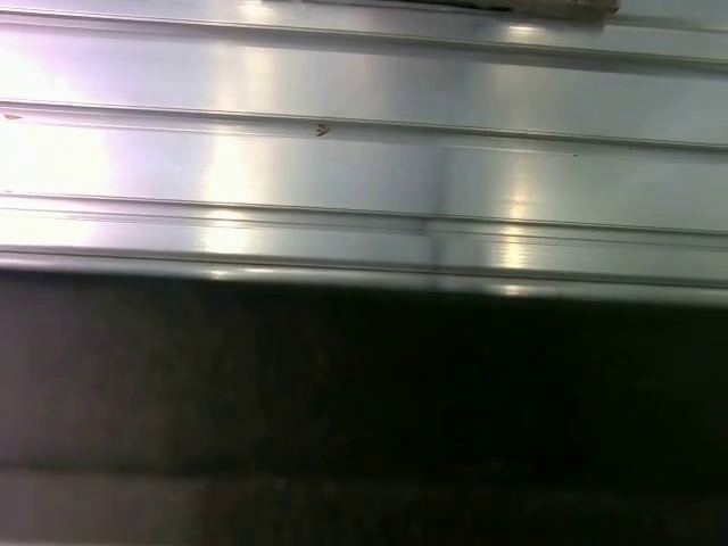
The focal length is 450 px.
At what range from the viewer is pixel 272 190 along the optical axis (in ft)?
0.657

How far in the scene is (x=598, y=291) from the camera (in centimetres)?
20.3

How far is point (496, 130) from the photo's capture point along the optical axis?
20.3cm

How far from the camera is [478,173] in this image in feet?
0.670

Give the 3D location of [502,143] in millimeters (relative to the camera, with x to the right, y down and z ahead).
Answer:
(64, -61, 205)

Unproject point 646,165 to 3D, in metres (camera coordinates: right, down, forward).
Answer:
(0.132, -0.052, 0.207)

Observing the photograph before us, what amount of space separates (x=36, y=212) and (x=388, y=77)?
165mm

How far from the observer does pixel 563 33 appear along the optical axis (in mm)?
202

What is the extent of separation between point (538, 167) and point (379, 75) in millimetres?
83

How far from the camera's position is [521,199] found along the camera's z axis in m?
0.205

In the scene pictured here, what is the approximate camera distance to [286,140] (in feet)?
0.659

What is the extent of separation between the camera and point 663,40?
8.04 inches

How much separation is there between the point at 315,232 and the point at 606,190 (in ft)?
0.442

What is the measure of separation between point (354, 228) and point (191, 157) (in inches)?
3.09

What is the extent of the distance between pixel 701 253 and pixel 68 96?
293 millimetres

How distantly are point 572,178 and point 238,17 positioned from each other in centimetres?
16.6

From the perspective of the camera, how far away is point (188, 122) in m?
0.199

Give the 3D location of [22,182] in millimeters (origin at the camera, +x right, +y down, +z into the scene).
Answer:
(-148, -42, 195)
